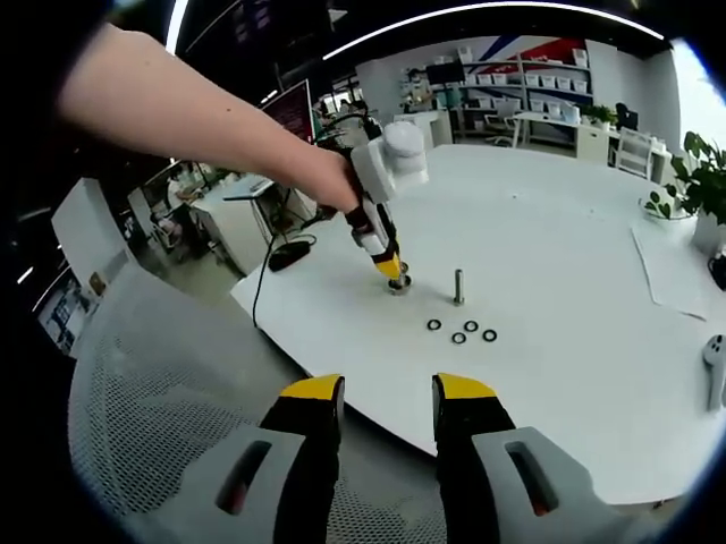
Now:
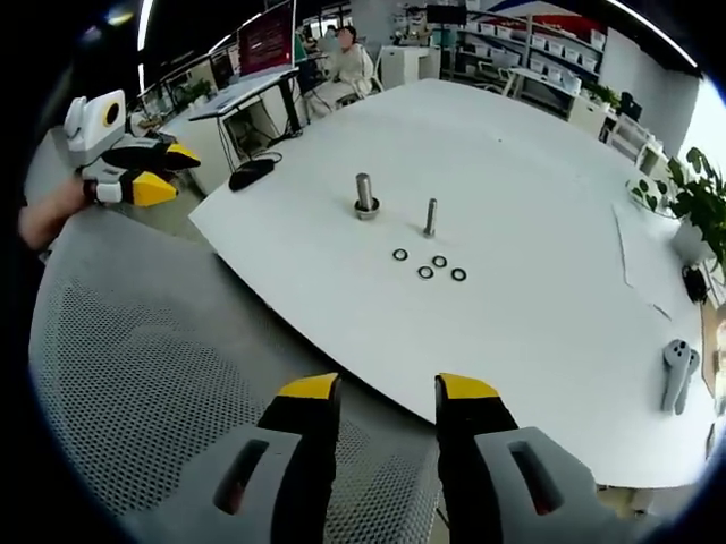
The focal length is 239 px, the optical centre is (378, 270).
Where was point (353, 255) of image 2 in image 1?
[389, 329]
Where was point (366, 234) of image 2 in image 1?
[400, 308]
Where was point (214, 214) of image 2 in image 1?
[255, 292]
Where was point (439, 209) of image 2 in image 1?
[465, 277]
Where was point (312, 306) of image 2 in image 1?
[353, 377]
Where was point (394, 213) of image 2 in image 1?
[424, 286]
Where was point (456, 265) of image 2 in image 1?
[487, 327]
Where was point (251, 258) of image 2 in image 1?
[293, 335]
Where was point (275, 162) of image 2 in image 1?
[310, 244]
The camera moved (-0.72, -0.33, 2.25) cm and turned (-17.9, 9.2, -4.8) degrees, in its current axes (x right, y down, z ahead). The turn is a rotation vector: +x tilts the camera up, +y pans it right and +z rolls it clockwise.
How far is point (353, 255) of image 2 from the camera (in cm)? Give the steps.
Match in image 1: (389, 329)
Lens distortion: small
Corrected for the turn = (389, 329) rotated by (17.9, -9.2, 4.8) degrees = (349, 252)
Parallax in x = 349 − 353 = -4 px, too small to triangulate
Depth ≈ 30.3 cm
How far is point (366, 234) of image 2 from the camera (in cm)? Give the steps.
Match in image 1: (400, 308)
Lens distortion: small
Corrected for the turn = (400, 308) rotated by (17.9, -9.2, 4.8) degrees = (361, 233)
Parallax in x = 361 − 366 = -5 px, too small to triangulate
Depth ≈ 32.1 cm
